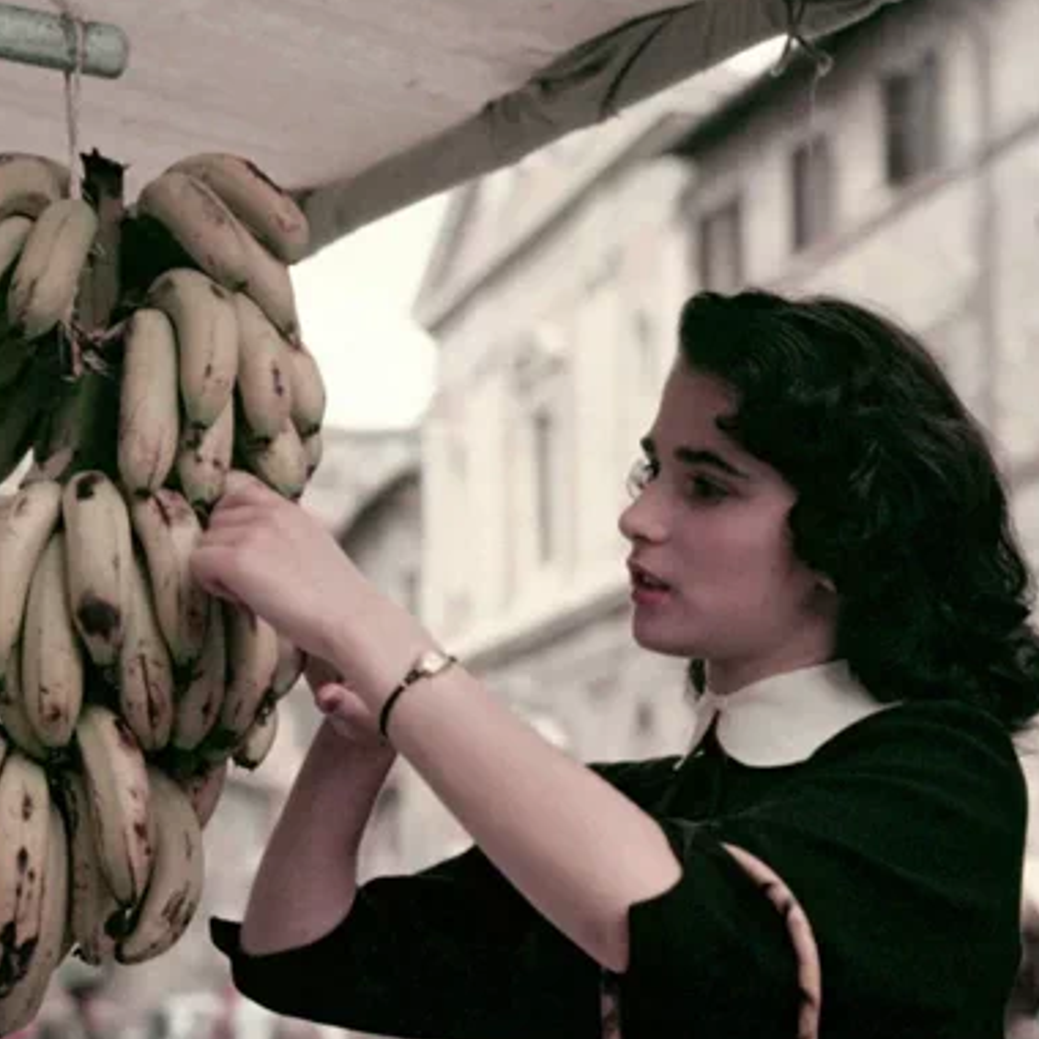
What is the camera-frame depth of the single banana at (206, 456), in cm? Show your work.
Opposite edges: (220, 411), (208, 507)
Real size parallel to the image plane ≈ 7.5 cm
Apparent size = sqrt((220 - 208)^2 + (507 - 411)^2) = 97 px
Focal length ≈ 3110 px
Depth = focal length * real size / apparent size = 3110 * 7.5 / 97 = 240.5 cm
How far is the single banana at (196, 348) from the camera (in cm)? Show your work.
Opposite edges: (167, 272), (213, 423)
Real size parallel to the image plane ≈ 12.4 cm
Apparent size = sqrt((213 - 167)^2 + (423 - 272)^2) = 158 px
Depth = focal length * real size / apparent size = 3110 * 12.4 / 158 = 244.1 cm
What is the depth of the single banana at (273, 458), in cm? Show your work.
Opposite edges: (270, 437), (296, 499)
Real size parallel to the image plane ≈ 5.4 cm
Apparent size = sqrt((296 - 270)^2 + (499 - 437)^2) = 67 px
Depth = focal length * real size / apparent size = 3110 * 5.4 / 67 = 250.7 cm
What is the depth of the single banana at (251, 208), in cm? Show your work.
Opposite edges: (195, 155), (306, 254)
Real size parallel to the image plane ≈ 12.2 cm
Apparent size = sqrt((306 - 195)^2 + (254 - 155)^2) = 149 px
Depth = focal length * real size / apparent size = 3110 * 12.2 / 149 = 254.6 cm
